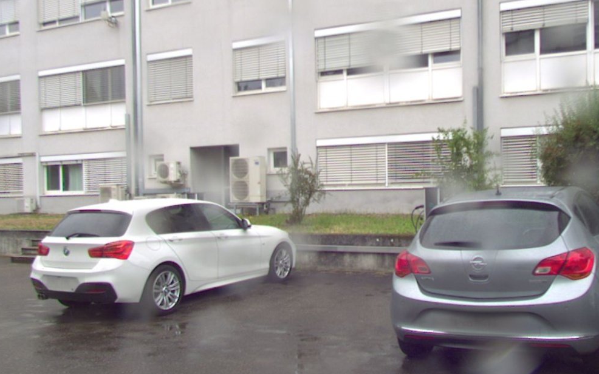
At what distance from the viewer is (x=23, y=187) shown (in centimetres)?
2348

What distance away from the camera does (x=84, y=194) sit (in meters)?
22.1

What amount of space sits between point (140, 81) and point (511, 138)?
39.8 feet

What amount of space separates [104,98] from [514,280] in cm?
1961

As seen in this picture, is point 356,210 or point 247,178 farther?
point 247,178

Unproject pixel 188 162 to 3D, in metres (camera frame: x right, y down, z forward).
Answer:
(-3.54, -0.77, 19.71)

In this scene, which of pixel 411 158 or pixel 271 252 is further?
pixel 411 158

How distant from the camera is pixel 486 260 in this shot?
444 cm

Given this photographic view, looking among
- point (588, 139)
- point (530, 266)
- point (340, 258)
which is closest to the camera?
point (530, 266)

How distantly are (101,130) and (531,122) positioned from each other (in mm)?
14494

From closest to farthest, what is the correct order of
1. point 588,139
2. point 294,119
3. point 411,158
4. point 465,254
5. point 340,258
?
point 465,254, point 588,139, point 340,258, point 411,158, point 294,119

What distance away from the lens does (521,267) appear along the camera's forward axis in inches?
172

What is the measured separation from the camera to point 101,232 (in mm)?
7313

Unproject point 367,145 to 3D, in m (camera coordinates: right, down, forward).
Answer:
(1.91, -1.12, 16.70)

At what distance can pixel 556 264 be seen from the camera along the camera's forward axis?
172 inches

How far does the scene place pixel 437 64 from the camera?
1582cm

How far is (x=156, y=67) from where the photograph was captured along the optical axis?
2044cm

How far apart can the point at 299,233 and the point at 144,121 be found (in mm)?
10387

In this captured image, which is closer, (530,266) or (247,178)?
(530,266)

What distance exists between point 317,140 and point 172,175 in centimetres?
499

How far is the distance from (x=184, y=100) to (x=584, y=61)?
12.0 meters

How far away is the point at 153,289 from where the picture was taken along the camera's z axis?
24.2ft

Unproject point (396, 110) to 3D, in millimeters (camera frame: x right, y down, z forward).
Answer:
(2628, -1996, 16238)
